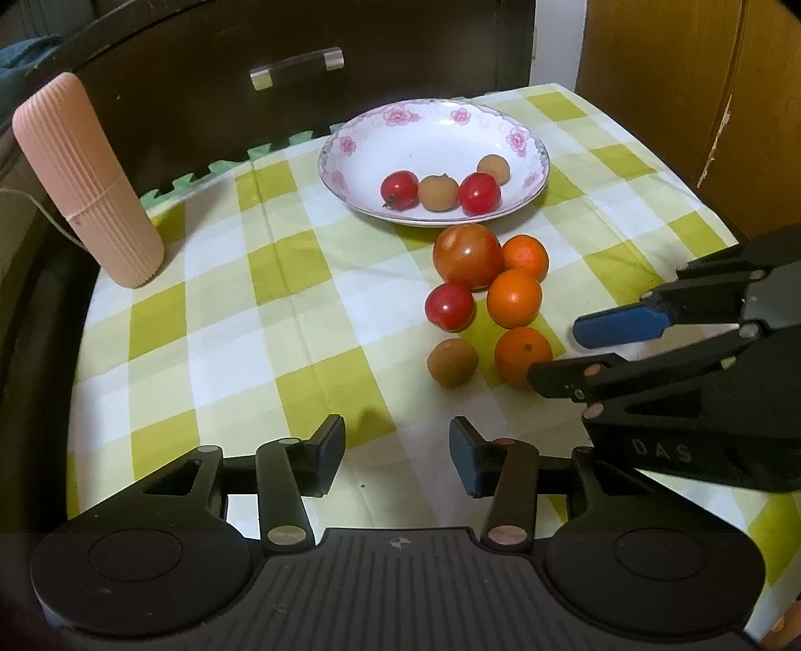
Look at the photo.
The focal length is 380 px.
Camera distance of the ribbed pink cylinder seen at (x=98, y=213)? Give it in inches. Number only. Answer: 7.6
How far off is the white floral plate seen at (x=421, y=136) from the cherry tomato seen at (x=479, y=191)? Give it in inches. Number only. Answer: 4.8
